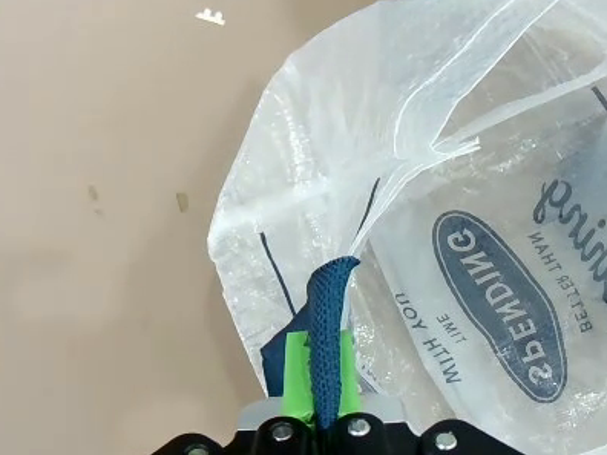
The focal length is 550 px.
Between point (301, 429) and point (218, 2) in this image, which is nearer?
point (301, 429)

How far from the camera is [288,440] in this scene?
0.342ft

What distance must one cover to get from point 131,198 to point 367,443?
11.48 inches

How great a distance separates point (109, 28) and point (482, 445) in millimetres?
369

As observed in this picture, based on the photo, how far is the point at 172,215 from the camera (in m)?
0.362

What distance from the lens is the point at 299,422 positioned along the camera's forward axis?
0.365 feet

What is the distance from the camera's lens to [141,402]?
0.341 meters

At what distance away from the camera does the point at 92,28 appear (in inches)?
14.25

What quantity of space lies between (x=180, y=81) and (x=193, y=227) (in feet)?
0.338

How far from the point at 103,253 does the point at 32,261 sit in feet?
0.159

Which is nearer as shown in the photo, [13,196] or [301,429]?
[301,429]

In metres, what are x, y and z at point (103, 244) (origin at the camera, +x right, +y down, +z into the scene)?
(-0.132, 0.010, 0.348)

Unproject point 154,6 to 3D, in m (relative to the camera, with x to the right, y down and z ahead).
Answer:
(-0.112, -0.161, 0.375)

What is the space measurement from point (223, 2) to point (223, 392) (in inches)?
11.01

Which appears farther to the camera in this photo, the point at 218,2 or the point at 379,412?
the point at 218,2

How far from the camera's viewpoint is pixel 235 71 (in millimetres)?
385

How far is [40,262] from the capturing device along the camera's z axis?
0.336 m

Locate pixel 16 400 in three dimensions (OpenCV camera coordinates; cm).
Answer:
(-19.1, 11.1, 31.9)

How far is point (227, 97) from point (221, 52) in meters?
0.035

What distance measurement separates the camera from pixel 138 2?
1.223 feet

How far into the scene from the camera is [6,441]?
31.3cm
